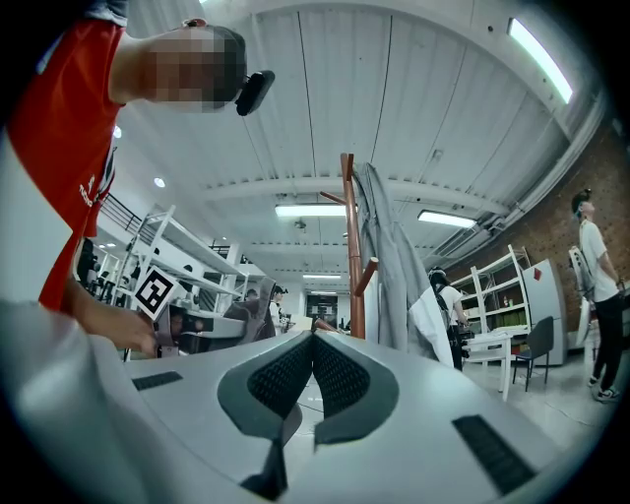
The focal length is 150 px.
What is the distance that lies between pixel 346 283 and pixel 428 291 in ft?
15.584

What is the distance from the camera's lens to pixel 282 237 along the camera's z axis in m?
3.418

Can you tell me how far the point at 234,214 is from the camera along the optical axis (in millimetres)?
2674

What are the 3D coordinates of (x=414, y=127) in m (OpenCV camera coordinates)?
(1.098, -1.377, 1.163)

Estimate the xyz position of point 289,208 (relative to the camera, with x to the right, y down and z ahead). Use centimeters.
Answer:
(-34.8, -61.2, 199.4)

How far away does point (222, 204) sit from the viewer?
95.48 inches

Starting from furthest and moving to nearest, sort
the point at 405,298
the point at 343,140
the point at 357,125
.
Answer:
1. the point at 343,140
2. the point at 357,125
3. the point at 405,298

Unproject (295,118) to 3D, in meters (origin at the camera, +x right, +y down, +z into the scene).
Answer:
(-0.203, -1.413, 1.252)

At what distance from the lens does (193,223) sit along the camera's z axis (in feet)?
9.717

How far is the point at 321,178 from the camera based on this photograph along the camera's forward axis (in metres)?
1.925

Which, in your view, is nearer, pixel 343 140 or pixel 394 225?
pixel 394 225

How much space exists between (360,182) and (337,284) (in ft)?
15.184

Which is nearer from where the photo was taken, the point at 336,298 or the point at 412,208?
the point at 412,208

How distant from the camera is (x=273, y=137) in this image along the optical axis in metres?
1.445

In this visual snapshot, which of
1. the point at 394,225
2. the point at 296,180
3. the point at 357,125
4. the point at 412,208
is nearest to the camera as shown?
the point at 394,225

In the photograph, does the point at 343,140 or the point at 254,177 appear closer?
the point at 343,140

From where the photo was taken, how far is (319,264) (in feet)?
14.756

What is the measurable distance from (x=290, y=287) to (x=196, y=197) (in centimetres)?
382.3

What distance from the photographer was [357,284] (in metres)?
0.309

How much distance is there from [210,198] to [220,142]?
96.2 centimetres

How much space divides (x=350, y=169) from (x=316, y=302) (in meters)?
4.963

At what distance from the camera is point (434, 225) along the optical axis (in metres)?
2.587

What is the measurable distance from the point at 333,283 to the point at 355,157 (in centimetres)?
395.6
